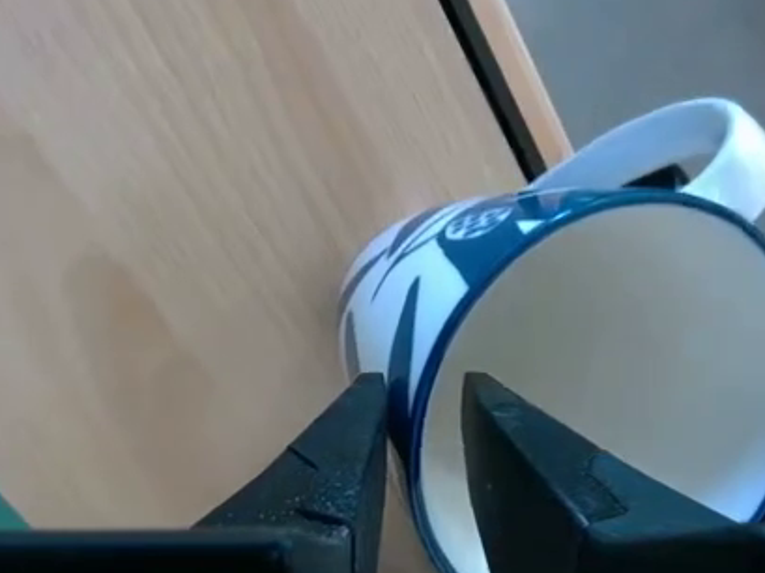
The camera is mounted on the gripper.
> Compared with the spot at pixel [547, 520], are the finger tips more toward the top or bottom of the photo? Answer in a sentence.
The finger tips are closer to the top edge than the spot at pixel [547, 520].
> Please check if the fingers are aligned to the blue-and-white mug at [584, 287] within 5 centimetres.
Yes.
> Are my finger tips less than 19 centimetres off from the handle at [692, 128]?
Yes.
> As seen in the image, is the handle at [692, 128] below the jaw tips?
No.
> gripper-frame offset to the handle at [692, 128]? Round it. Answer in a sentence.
Shift 6 centimetres to the right, 5 centimetres up and 4 centimetres forward.
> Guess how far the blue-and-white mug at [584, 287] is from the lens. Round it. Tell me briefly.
Somewhere near 12 centimetres.
